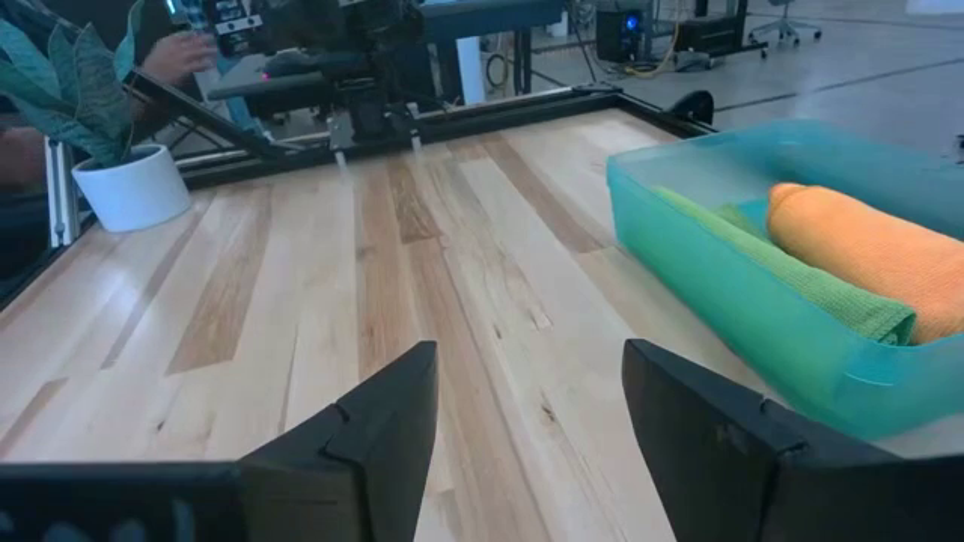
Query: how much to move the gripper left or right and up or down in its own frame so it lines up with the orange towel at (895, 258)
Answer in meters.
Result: It's 0.227 m right and 0.035 m down.
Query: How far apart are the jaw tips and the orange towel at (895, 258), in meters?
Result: Close to 0.286 m.
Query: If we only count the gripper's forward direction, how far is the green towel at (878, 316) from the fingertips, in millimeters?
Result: 111 mm forward.
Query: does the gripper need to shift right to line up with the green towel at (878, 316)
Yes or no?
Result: yes
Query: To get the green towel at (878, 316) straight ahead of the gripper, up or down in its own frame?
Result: Go down.
